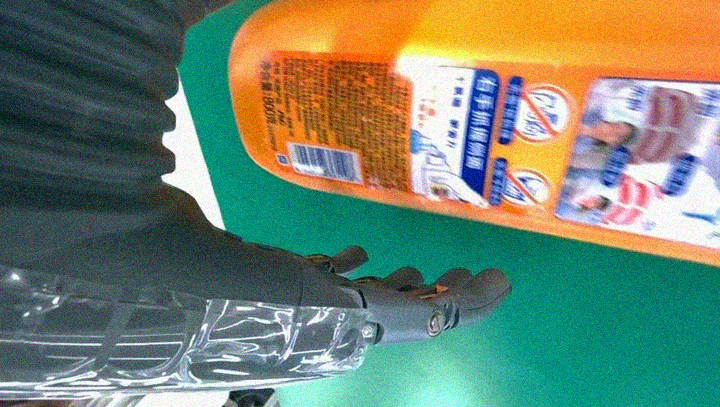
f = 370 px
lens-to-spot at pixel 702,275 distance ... 16.1 cm
